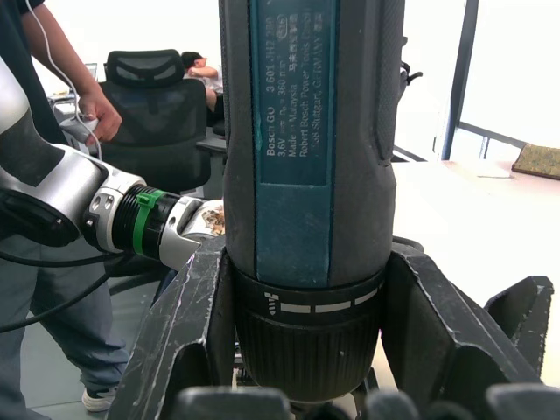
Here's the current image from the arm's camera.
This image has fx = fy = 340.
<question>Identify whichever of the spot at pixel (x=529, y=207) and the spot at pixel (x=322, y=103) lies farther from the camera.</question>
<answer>The spot at pixel (x=529, y=207)</answer>
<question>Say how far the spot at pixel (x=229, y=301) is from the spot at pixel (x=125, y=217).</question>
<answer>0.206 meters</answer>
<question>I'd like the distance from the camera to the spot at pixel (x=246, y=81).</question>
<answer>0.062 meters</answer>
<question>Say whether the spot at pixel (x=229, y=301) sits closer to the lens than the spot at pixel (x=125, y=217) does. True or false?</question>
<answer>True</answer>
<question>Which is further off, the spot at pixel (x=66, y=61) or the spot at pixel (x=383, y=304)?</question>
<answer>The spot at pixel (x=66, y=61)</answer>
